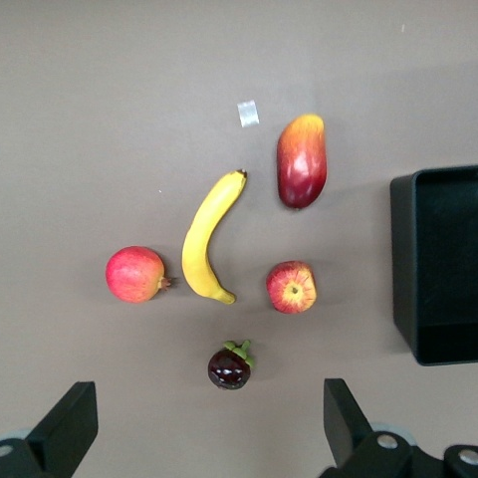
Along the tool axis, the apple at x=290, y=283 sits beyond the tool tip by 33.9 cm.
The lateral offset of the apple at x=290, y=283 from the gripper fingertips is 7.9 cm to the right.
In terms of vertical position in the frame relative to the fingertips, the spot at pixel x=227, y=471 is further down.
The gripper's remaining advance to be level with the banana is 35.6 cm.
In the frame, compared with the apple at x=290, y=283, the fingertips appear lower.
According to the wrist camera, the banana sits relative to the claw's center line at 10.0 cm up.
